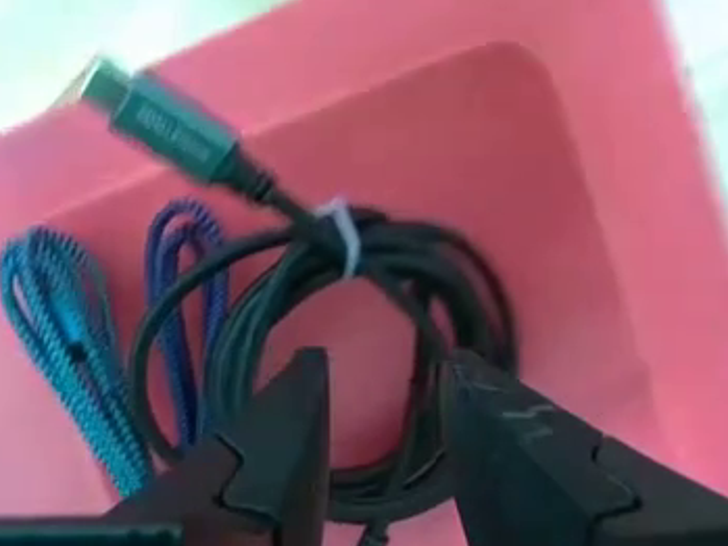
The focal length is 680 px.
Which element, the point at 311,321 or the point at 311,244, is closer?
the point at 311,244

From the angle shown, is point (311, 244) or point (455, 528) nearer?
point (311, 244)

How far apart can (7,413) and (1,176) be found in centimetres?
7.5

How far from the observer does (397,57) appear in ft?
0.573

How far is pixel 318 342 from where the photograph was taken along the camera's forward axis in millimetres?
187

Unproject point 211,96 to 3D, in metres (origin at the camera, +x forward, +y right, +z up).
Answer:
(0.183, -0.042, 0.049)

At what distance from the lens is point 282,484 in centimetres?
6.3

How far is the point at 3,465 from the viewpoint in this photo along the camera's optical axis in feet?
0.691

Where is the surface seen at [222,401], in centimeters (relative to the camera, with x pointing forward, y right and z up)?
(16.4, -3.5, -3.1)

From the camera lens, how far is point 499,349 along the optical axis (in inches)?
6.83

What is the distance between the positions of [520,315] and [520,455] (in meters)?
0.109

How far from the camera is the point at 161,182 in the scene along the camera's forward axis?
188 mm

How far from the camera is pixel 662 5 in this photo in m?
0.164

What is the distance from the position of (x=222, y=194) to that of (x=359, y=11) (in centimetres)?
6.1

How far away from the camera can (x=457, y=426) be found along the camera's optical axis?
96 millimetres

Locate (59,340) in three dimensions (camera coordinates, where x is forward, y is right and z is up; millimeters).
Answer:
(169, -78, -17)

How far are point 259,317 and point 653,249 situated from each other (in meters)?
0.100

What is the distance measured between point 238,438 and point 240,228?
116mm

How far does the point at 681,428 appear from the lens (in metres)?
0.180

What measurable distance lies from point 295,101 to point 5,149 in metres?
0.090
